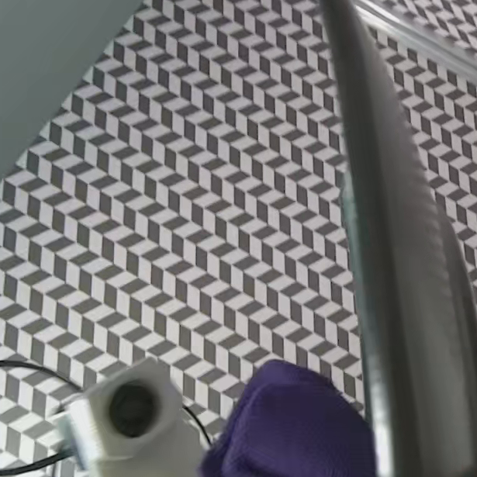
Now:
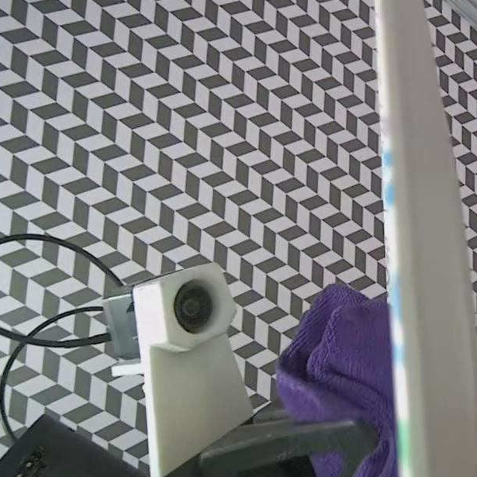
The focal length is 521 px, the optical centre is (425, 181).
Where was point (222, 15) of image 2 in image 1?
[283, 141]
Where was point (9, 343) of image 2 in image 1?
hidden
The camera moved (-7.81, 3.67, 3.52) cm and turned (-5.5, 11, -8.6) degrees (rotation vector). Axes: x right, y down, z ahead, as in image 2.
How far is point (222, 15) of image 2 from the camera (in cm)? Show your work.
Same point in image 1: (283, 141)
Lens distortion: small, but non-square pixels can throw off triangulation
Estimated depth ≈ 71.7 cm
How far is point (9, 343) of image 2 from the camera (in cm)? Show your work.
Same point in image 1: hidden, so can't triangulate
Estimated depth ≈ 59.5 cm
